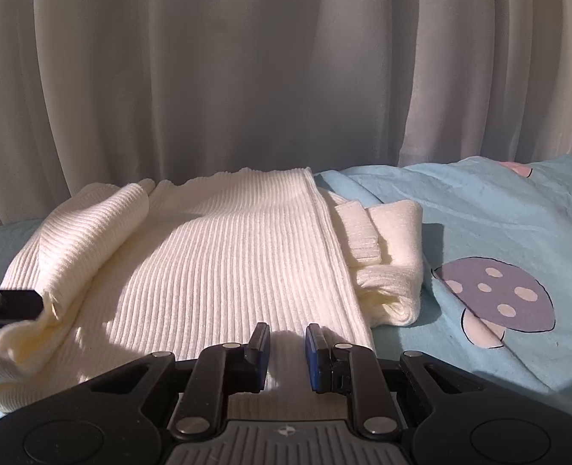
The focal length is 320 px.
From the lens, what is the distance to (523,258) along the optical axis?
0.211 meters

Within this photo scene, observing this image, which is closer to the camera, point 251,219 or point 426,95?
point 251,219

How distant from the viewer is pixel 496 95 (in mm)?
395

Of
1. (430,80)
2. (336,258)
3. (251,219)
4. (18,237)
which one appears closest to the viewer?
(336,258)

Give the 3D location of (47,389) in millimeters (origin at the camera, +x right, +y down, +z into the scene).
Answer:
(-119, 74, 111)

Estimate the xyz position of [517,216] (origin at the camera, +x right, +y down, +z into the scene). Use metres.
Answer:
(0.219, -0.020, 0.245)

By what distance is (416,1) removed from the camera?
0.325 m

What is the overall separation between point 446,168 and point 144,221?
317 mm

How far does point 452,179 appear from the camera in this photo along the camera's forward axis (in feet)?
1.049

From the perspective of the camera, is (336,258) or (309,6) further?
(309,6)

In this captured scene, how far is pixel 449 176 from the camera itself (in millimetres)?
323

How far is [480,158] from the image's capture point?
350 mm

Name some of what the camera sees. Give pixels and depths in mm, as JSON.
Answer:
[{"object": "sweater", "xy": [214, 262], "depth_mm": 201}]

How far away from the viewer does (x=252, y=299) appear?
0.160m

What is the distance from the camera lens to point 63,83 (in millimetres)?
304

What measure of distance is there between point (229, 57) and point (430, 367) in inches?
15.64

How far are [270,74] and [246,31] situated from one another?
0.067 m

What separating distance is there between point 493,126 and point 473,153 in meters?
0.064
